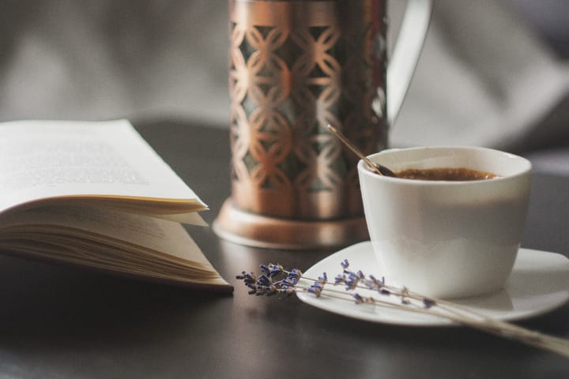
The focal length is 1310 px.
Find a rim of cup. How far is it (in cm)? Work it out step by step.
Location: (443, 151)
Edges: (358, 163), (530, 164)
Apparent size = sqrt((530 - 358)**2 + (164 - 163)**2) = 172 px
Physical size ~ 8.8 cm
Distance = focal length * physical size / apparent size = 1310 * 8.8 / 172 = 67.0 cm
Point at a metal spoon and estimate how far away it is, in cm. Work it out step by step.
Location: (361, 155)
Edges: (328, 127), (396, 177)
Apparent size = sqrt((396 - 328)**2 + (177 - 127)**2) = 84 px
Physical size ~ 4.2 cm
Distance = focal length * physical size / apparent size = 1310 * 4.2 / 84 = 65.5 cm
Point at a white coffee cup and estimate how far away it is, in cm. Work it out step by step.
Location: (446, 219)
Edges: (366, 217), (524, 222)
Apparent size = sqrt((524 - 366)**2 + (222 - 217)**2) = 158 px
Physical size ~ 7.5 cm
Distance = focal length * physical size / apparent size = 1310 * 7.5 / 158 = 62.2 cm
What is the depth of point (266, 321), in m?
0.638
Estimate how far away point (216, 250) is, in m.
0.740
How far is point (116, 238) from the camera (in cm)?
65.6
